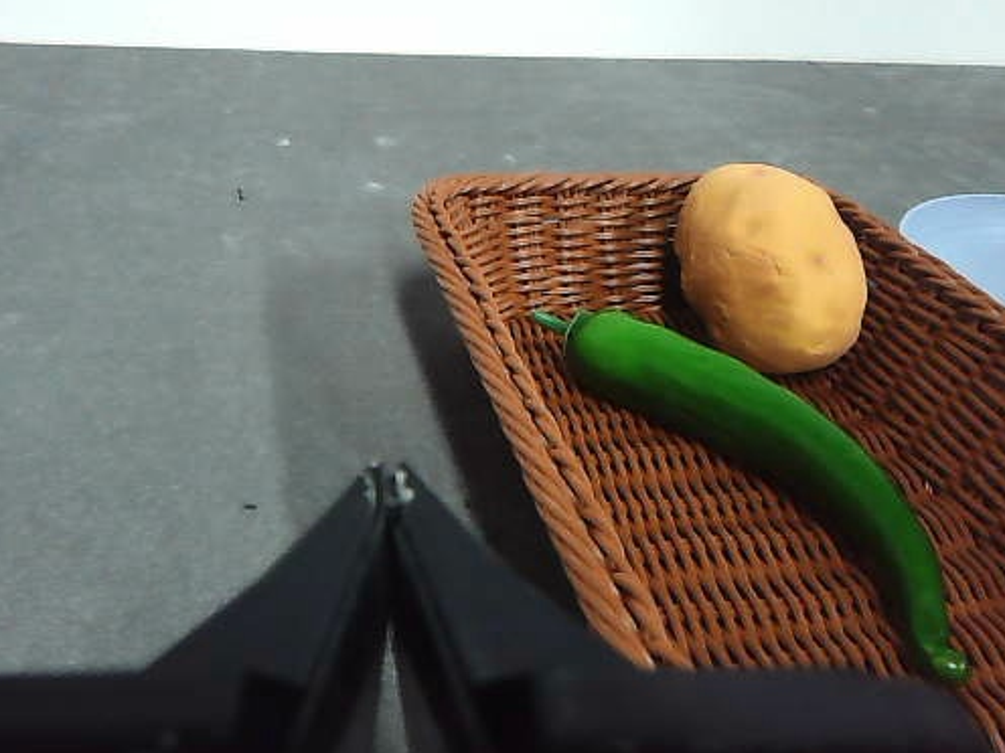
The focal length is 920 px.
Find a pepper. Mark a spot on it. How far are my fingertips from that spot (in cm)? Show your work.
Where the fingertips would meet: pixel (387, 494), depth: about 13.3 cm
Pepper: pixel (649, 369), depth: about 32.3 cm
Forward = object depth - fingertip depth = 32.3 - 13.3 = 19.0 cm
Right of the fingertips: about 9.2 cm
Down from the fingertips: about -0.6 cm
Total distance = sqrt(forward^2 + right^2 + down^2) = sqrt(19.0^2 + 9.2^2 + (-0.6)^2) = 21.1 cm
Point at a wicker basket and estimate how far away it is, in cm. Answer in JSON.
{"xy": [693, 569], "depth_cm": 27.4}
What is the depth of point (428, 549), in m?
0.102
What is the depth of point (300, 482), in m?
0.315
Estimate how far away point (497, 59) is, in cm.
76.1
